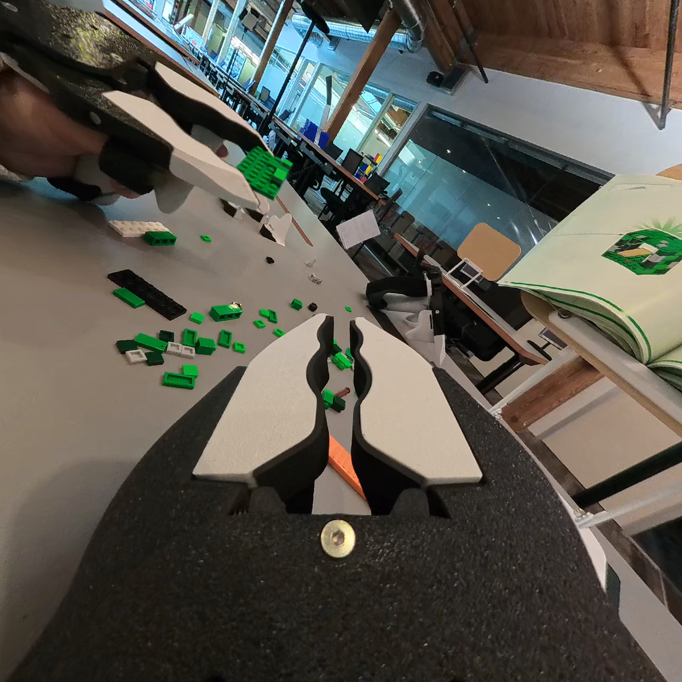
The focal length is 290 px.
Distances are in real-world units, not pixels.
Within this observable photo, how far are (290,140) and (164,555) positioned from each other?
4648 millimetres

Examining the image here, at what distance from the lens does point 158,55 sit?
0.208m

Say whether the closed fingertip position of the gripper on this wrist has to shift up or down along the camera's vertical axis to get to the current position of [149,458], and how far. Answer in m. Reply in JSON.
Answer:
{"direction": "down", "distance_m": 0.037}

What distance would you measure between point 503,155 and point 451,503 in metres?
5.214

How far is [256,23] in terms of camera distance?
4916 mm

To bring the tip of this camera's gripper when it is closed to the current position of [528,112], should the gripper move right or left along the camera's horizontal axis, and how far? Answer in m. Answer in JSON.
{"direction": "right", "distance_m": 2.421}

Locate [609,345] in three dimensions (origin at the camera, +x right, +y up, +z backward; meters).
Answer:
(0.253, -0.004, -0.269)

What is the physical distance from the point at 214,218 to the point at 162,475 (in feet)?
1.225

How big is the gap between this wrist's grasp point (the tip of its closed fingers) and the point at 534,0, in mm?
5486

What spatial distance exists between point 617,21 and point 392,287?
4.755 meters

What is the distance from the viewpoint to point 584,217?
335 millimetres

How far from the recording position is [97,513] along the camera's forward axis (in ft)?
0.348

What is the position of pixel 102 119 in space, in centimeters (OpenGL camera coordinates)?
(-12.6, 11.7, -15.2)

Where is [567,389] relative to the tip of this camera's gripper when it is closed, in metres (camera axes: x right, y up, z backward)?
(1.548, -0.342, -1.816)

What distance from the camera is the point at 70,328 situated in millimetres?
150

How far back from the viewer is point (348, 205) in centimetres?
317.7

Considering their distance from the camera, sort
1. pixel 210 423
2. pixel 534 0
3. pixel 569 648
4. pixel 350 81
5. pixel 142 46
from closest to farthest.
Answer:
1. pixel 569 648
2. pixel 210 423
3. pixel 142 46
4. pixel 534 0
5. pixel 350 81

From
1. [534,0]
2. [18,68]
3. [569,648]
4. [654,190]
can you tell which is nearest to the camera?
[569,648]

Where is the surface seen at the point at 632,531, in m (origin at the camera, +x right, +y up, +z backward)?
(2.635, -1.722, -2.590)

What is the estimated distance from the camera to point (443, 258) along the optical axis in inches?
178.50

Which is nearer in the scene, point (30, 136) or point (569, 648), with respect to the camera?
point (569, 648)

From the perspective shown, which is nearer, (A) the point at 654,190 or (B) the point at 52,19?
(B) the point at 52,19

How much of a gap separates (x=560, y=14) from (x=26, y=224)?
5394 millimetres

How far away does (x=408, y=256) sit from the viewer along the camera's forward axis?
2.046m

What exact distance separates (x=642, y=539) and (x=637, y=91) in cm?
433.7

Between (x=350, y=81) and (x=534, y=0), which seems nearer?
(x=534, y=0)

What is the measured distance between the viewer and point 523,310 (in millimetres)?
2423
